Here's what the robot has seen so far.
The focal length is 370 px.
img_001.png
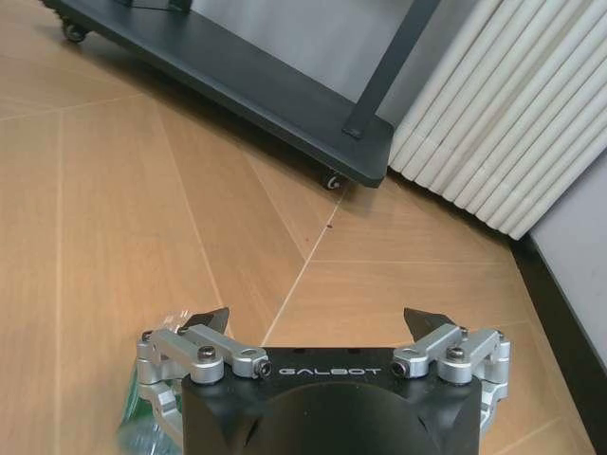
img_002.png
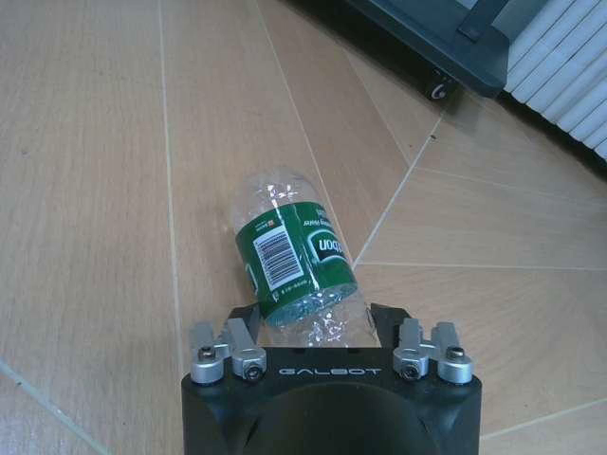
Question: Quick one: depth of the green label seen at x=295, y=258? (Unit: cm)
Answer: Roughly 19.6 cm.

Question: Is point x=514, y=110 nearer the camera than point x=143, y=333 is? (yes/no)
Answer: no

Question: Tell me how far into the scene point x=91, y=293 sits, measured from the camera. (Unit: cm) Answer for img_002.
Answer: It's 20.6 cm away.

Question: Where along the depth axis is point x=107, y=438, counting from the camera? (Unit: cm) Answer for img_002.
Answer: It's 17.0 cm away.

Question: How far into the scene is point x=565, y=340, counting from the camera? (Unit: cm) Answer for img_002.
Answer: That's 37.4 cm.

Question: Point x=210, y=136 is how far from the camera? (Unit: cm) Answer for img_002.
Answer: Roughly 32.9 cm from the viewpoint.

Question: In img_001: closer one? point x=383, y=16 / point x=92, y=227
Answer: point x=92, y=227

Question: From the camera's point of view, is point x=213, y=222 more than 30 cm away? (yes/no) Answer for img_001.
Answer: yes

